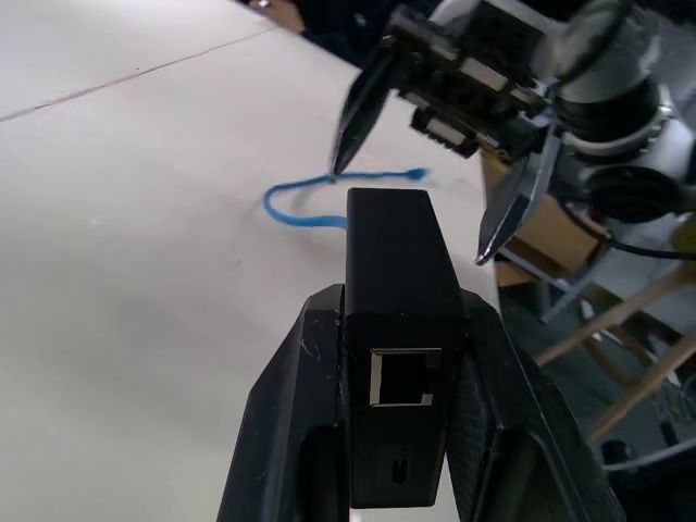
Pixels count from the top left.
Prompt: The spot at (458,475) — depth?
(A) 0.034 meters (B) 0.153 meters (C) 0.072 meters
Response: (C) 0.072 meters

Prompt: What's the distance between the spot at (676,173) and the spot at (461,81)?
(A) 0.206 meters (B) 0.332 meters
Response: (A) 0.206 meters

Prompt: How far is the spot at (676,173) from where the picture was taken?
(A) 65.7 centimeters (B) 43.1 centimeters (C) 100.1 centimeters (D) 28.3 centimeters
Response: (D) 28.3 centimeters

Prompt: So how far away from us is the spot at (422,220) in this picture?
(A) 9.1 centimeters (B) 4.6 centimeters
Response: (A) 9.1 centimeters

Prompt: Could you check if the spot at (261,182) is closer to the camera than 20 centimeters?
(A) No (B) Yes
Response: (A) No

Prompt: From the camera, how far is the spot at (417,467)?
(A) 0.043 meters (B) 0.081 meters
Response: (B) 0.081 meters

